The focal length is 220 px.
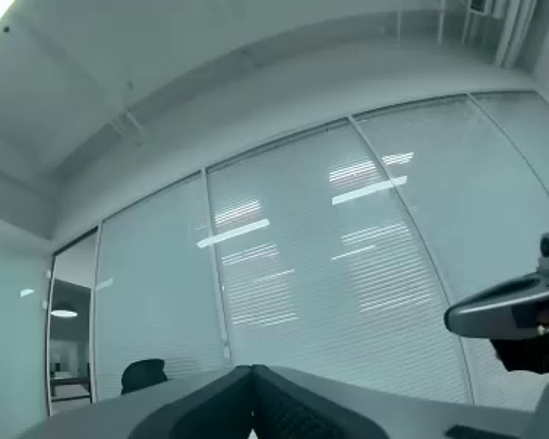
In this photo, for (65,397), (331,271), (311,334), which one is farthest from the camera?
(65,397)

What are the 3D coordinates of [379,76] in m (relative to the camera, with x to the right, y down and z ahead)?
(0.916, -1.265, 1.756)

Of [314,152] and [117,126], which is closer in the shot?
[314,152]

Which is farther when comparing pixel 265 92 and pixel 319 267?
pixel 265 92

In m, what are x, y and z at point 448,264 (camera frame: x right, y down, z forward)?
(0.888, 0.187, 0.965)

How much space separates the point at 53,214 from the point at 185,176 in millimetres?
2009

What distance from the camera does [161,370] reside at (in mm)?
815

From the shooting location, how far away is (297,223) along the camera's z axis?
1.252m

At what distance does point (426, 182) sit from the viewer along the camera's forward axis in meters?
1.206

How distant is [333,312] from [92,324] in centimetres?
170.9

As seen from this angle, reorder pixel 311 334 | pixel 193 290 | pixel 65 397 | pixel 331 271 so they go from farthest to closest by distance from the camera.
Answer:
pixel 65 397
pixel 193 290
pixel 331 271
pixel 311 334

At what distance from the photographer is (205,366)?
0.950 metres

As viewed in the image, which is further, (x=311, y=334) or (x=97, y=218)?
(x=97, y=218)

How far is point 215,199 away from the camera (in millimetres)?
1474

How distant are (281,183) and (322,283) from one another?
2.221ft

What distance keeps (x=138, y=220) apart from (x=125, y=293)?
59.5 cm

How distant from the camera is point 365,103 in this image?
1616 millimetres

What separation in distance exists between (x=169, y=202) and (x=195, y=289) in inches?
29.46

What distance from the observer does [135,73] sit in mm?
1741

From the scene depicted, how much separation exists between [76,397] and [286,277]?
2.885 metres

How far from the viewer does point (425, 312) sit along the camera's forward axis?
2.887ft

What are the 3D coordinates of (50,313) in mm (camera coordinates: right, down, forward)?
(-2306, 862, 1465)

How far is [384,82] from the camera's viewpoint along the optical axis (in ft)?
5.600
